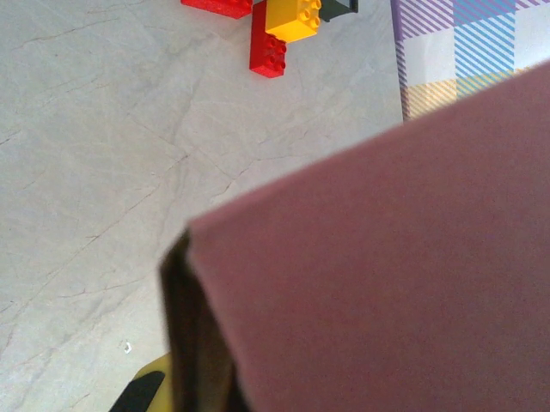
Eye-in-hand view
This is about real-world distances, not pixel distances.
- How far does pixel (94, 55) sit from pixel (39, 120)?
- 0.058 m
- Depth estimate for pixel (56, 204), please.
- 0.217 m
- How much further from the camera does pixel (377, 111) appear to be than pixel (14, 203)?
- 0.350 m
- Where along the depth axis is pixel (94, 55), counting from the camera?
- 0.226 m
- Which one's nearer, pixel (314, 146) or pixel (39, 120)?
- Pixel (39, 120)
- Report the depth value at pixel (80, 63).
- 0.221 m
